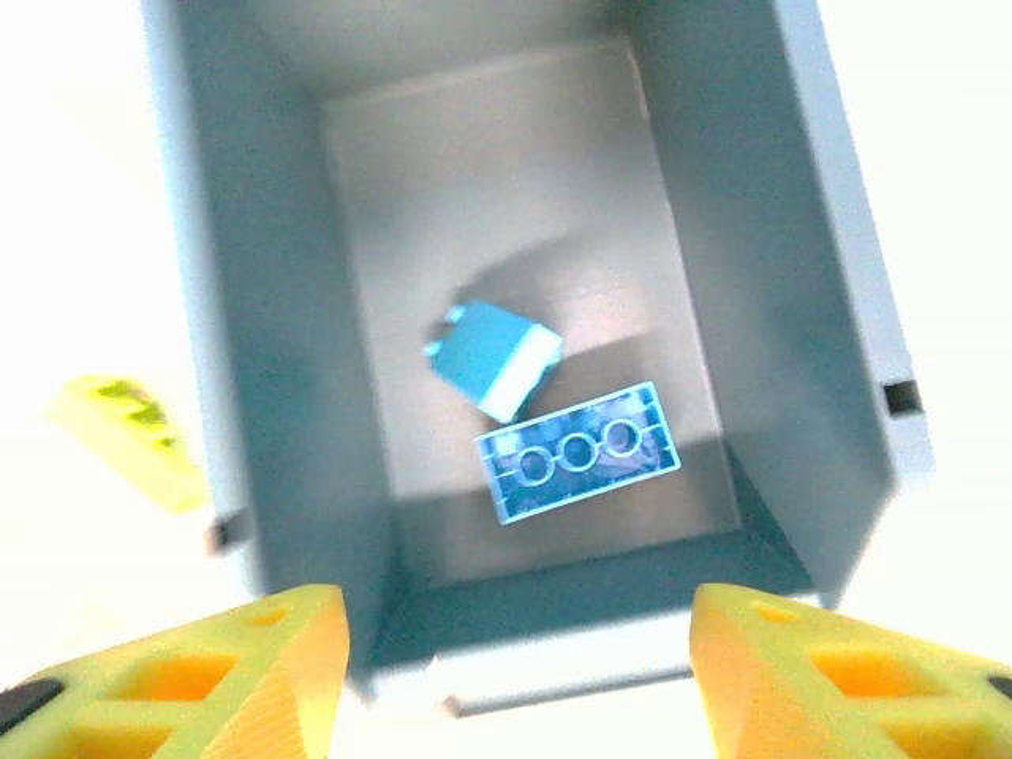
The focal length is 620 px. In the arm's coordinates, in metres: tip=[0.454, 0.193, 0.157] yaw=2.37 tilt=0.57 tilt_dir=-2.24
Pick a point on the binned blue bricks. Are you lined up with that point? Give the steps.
Binned blue bricks: at (577, 451)
Going straight down, the gripper lands at: (541, 516)
Gap right in the image ≈ 0.014 m
Gap up in the image ≈ 0.025 m
Image right, in the arm's axes = (cos(yaw), sin(yaw)) = (cos(2.37), sin(2.37)) = (-0.717, 0.697)
Image up, in the arm's axes = (-sin(yaw), cos(yaw)) = (-0.697, -0.717)
Move = gap right × image right + gap up × image up = 0.014 × (-0.717, 0.697) + 0.025 × (-0.697, -0.717) = (-0.027, -0.008) m
Goal = tip + move = (0.454, 0.193) + (-0.027, -0.008) = (0.427, 0.185) m
Length of the move = √((-0.027)² + (-0.008)²) = 0.028 m
Lined up (within 0.02 m)? 0.028 ≥ 0.02, so no
